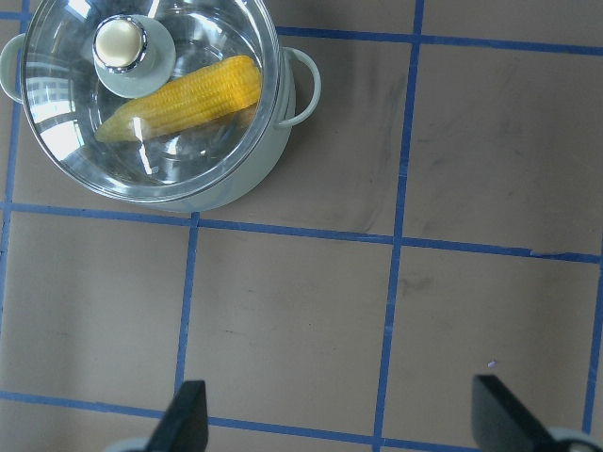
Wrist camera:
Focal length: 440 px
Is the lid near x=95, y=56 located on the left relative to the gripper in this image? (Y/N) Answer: Y
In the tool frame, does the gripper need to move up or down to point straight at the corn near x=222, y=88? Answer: Shift up.
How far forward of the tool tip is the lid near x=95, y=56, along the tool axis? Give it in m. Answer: The lid near x=95, y=56 is 0.191 m ahead.
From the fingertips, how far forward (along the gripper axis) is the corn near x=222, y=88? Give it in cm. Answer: 28.8 cm more.
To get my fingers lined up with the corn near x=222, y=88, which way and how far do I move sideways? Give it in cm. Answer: Estimate: 9.3 cm left.
